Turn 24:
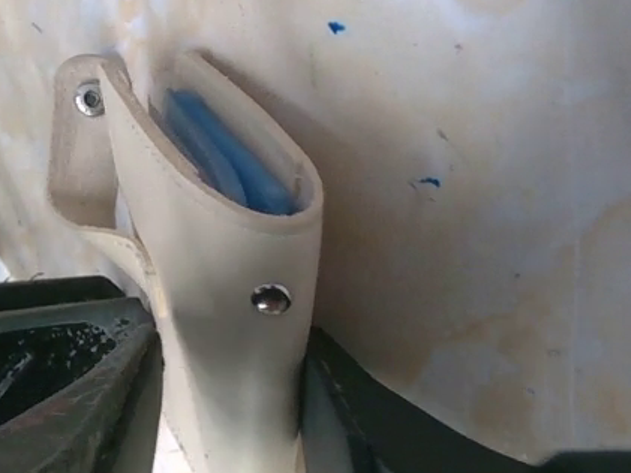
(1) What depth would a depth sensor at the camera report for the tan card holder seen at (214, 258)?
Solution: 12.0cm, roughly.
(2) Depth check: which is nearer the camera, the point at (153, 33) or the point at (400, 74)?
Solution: That's the point at (400, 74).
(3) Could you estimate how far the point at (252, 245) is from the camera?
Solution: 11.4cm from the camera.
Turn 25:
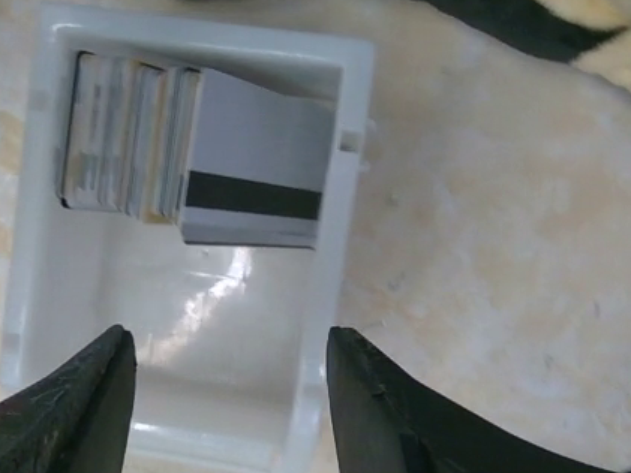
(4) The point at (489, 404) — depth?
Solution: The camera is 31.0cm from the point at (489, 404).
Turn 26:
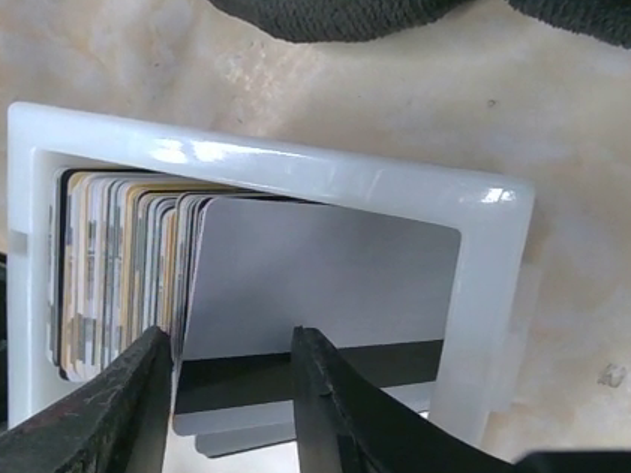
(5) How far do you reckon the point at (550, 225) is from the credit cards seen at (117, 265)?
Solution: Around 11.8cm, point to point.
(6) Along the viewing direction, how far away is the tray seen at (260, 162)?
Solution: 13.0cm.
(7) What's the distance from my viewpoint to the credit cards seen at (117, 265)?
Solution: I'd say 15.1cm.
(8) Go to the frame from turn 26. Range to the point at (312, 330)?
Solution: Roughly 14.0cm.
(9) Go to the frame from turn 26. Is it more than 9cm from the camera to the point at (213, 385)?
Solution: yes
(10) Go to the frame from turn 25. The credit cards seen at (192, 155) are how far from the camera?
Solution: 22.0cm from the camera.
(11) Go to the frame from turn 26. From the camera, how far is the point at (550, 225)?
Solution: About 18.6cm from the camera.
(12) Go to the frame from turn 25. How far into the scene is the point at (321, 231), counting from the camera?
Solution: 22.6cm.
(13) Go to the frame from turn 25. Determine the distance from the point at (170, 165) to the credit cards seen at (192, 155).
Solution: I'd say 1.2cm.
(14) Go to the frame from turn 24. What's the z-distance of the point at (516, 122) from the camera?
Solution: I'd say 10.5cm.
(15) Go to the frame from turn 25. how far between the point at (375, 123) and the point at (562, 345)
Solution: Looks like 13.3cm.
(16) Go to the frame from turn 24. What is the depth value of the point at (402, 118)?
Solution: Maybe 12.0cm.
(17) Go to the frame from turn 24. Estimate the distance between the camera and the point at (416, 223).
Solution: It's roughly 12.4cm from the lens.
